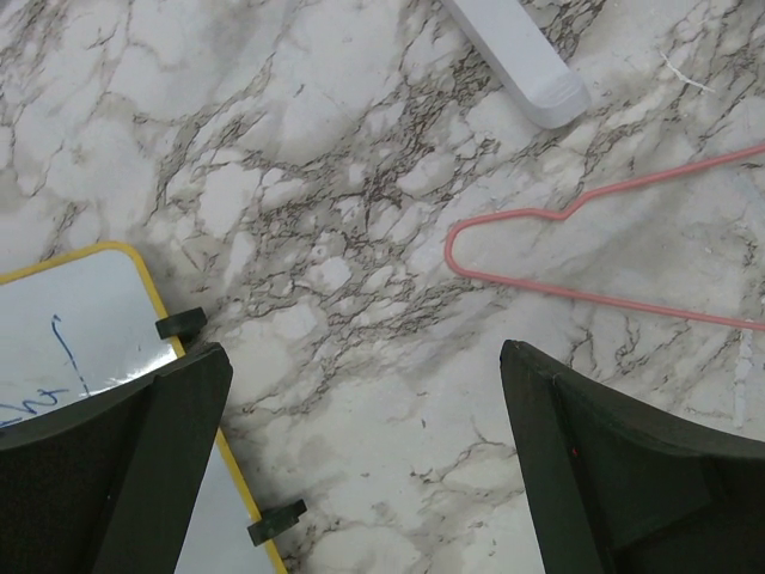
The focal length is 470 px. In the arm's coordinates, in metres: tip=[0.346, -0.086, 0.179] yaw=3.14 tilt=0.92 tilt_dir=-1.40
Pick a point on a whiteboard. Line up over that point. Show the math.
Whiteboard: at (78, 331)
Where the gripper would land: (429, 326)
Gap right in the image ≈ -0.223 m
Gap up in the image ≈ -0.002 m
Image right, in the arm's axes = (cos(yaw), sin(yaw)) = (cos(3.14), sin(3.14)) = (-1.000, 0.002)
Image up, in the arm's axes = (-sin(yaw), cos(yaw)) = (-0.002, -1.000)
Move = gap right · image right + gap up · image up = -0.223 · (-1.000, 0.002) + (-0.002) · (-0.002, -1.000) = (0.223, 0.002) m
Target = tip + move = (0.346, -0.086) + (0.223, 0.002) = (0.569, -0.084) m
Distance to move = √(0.223² + 0.002²) = 0.223 m
Lined up to begin with (within 0.02 m)? 0.223 ≥ 0.02, so no
